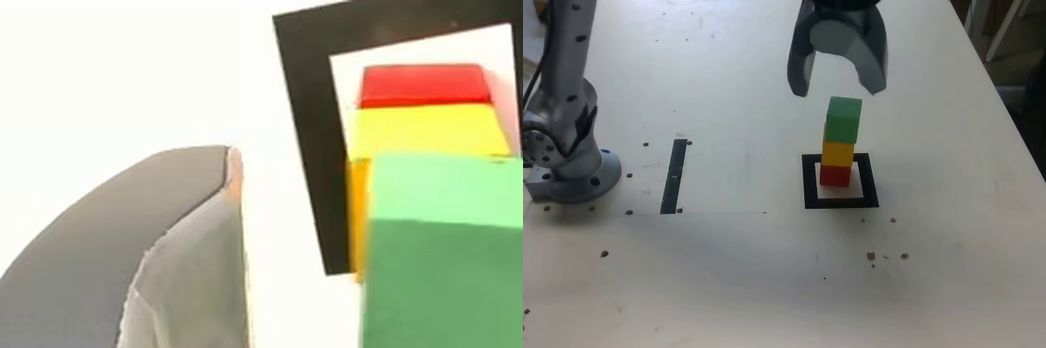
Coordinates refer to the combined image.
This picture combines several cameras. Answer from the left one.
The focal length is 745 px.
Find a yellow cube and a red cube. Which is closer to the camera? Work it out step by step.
Yellow cube: pixel (421, 132), depth ≈ 20.5 cm
Red cube: pixel (424, 84), depth ≈ 23.6 cm
Compare the depths: 20.5 < 23.6
Closer to the camera: yellow cube
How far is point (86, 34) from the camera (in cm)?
27.7
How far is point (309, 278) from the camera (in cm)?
30.5
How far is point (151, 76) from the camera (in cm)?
27.9
